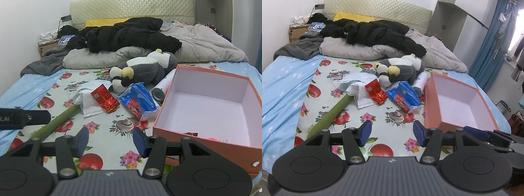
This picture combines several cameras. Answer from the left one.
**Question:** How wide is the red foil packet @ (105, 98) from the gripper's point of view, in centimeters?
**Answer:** Approx. 5.6 cm.

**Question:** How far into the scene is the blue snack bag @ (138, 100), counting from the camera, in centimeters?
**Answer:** Approx. 49.3 cm.

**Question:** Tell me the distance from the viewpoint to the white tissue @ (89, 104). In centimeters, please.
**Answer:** Approx. 51.1 cm.

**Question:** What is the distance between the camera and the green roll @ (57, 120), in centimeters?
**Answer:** Approx. 47.1 cm.

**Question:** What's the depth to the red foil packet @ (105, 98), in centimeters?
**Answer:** Approx. 51.8 cm.

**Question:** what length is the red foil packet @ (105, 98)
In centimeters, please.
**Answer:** Approx. 10.1 cm.

